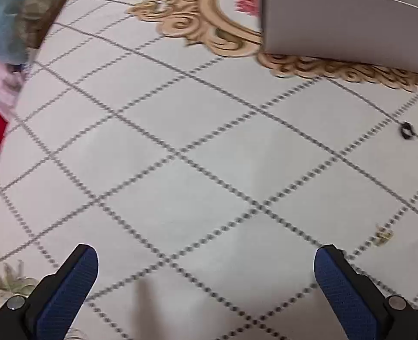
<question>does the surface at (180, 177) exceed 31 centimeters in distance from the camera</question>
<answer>no</answer>
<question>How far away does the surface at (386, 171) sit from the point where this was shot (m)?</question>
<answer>about 0.152 meters</answer>
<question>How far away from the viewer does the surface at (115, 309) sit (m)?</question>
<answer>about 0.140 meters</answer>
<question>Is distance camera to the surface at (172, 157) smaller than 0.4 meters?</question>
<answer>yes</answer>
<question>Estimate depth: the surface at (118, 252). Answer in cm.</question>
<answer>about 15.3 centimeters</answer>
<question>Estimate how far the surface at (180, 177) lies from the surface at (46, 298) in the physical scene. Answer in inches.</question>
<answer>about 4.4 inches</answer>
